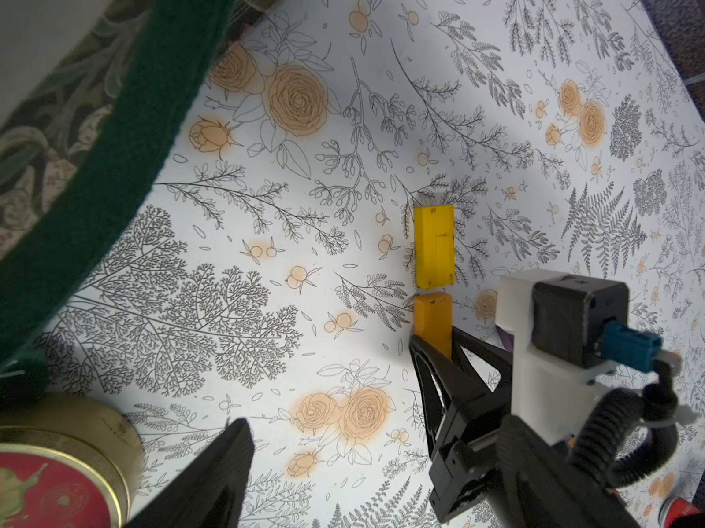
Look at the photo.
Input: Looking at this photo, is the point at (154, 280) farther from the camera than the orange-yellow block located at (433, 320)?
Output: no
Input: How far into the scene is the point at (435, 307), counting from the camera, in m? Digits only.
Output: 0.227
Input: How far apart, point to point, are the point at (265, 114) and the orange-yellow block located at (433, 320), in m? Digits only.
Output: 0.177
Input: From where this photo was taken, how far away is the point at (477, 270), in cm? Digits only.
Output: 25.9
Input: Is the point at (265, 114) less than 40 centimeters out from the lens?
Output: yes
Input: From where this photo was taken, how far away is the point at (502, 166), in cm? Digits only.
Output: 25.2
